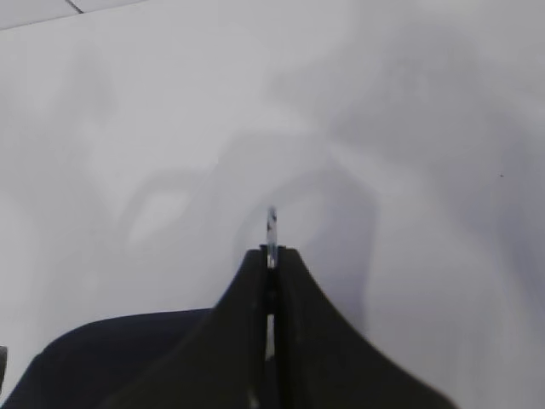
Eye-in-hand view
Operator: How far does the camera sit from pixel 272,169?
A) 186 mm
B) 352 mm
C) 52 mm
D) 99 mm
Robot: B
Operator: How far from the camera would you say pixel 177,141 is?
A) 214 mm
B) 398 mm
Robot: B
Operator: How far does pixel 177,141 sit from pixel 258,230?
A) 78 mm
B) 125 mm
Robot: B
Operator: What's the depth of pixel 185,137 in this frame?
A) 249 mm
B) 99 mm
C) 396 mm
D) 157 mm
Robot: C
